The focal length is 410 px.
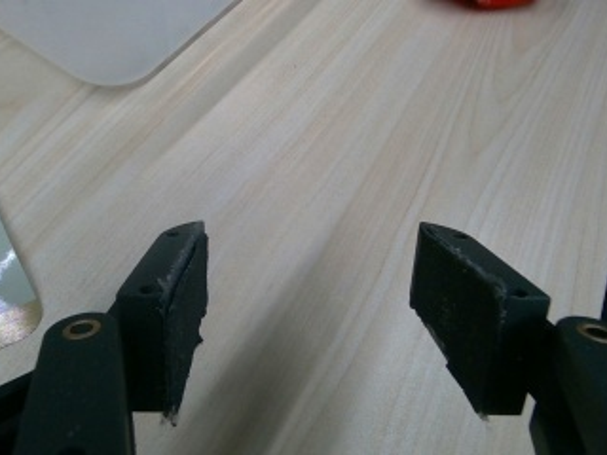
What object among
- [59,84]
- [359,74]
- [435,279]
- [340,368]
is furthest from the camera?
[359,74]

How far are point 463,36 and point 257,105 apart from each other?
0.413 feet

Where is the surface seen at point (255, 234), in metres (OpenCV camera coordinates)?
(-0.018, 0.002, 0.154)

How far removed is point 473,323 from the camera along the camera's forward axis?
7.9 cm

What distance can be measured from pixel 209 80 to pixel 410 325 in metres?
0.13

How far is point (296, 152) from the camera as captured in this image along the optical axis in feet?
0.57

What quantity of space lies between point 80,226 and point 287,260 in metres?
0.07

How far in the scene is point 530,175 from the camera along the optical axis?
0.633ft

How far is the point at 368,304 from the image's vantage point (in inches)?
5.95

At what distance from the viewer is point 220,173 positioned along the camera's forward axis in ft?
0.53

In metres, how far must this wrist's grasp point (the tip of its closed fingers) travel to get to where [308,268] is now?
0.04

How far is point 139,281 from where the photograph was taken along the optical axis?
0.236ft

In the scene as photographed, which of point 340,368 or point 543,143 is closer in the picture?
point 340,368

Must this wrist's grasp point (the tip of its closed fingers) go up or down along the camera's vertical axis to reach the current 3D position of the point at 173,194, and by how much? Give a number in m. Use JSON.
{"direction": "up", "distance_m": 0.020}

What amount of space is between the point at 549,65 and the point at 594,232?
0.10m

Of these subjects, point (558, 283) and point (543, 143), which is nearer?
point (558, 283)

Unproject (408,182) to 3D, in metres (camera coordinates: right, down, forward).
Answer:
(0.044, -0.019, 0.178)

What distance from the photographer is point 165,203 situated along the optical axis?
0.497ft

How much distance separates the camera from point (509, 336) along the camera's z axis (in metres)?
0.07

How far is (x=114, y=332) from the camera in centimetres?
6.4

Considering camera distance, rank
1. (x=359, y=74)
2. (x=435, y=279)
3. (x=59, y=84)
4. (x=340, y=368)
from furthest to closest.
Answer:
1. (x=359, y=74)
2. (x=59, y=84)
3. (x=340, y=368)
4. (x=435, y=279)

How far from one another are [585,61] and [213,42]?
0.665 feet

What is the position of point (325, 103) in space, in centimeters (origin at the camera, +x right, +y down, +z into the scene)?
(1.0, -5.6, 18.8)

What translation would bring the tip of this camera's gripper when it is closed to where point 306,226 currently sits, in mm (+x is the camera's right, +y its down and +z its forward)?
(-1, -8, 46)

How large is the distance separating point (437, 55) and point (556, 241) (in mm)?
108

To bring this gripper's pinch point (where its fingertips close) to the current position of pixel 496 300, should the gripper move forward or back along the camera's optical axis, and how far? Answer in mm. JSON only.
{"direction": "back", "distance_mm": 41}

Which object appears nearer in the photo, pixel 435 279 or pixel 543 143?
pixel 435 279
